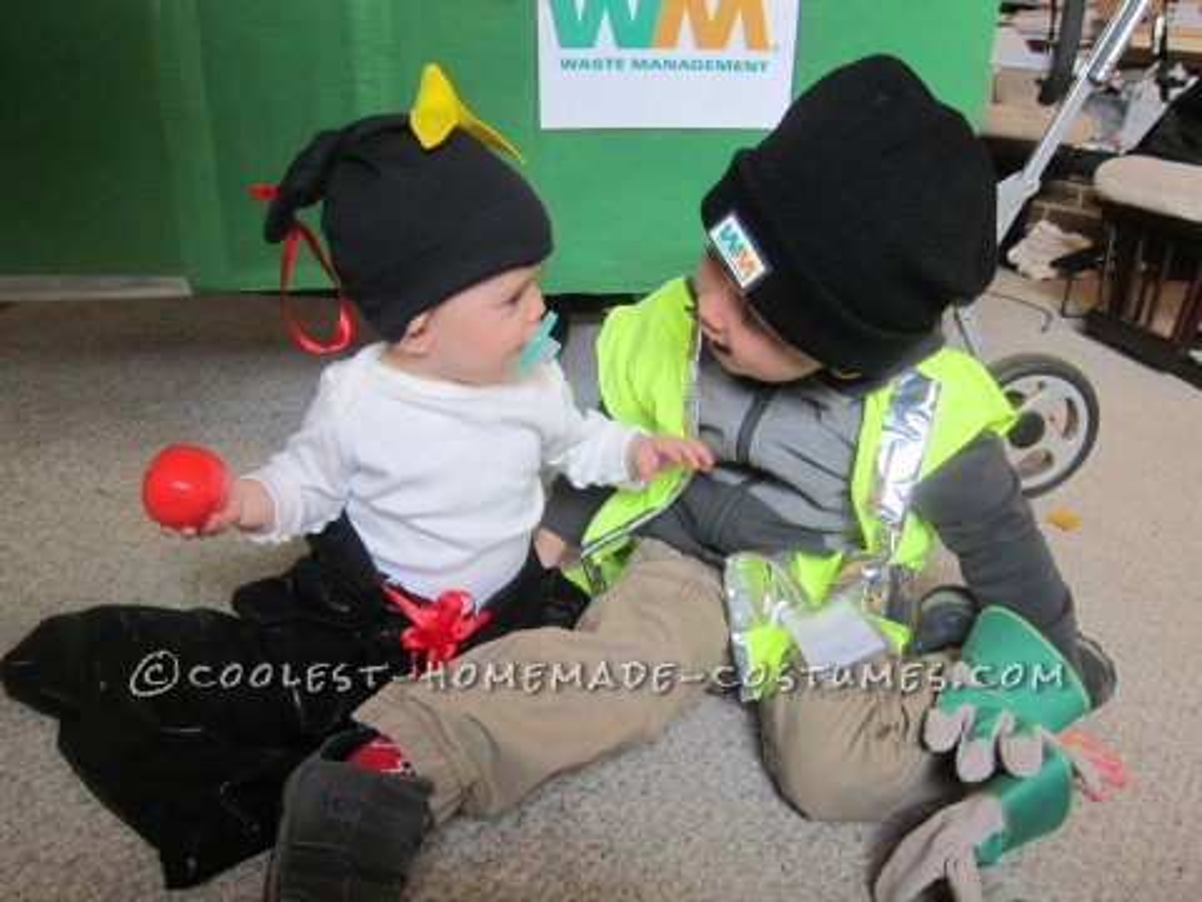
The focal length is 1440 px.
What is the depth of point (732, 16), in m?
1.412
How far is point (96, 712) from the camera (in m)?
1.083
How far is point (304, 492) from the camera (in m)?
1.074
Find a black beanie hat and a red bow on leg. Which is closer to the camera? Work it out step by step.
Black beanie hat: pixel (860, 219), depth: about 97.4 cm
Red bow on leg: pixel (434, 627), depth: about 109.7 cm
Comparison: 97.4 < 109.7
Closer: black beanie hat
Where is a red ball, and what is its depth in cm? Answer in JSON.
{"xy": [184, 487], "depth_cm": 94.2}
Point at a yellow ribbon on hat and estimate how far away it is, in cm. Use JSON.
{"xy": [449, 116], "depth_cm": 96.9}
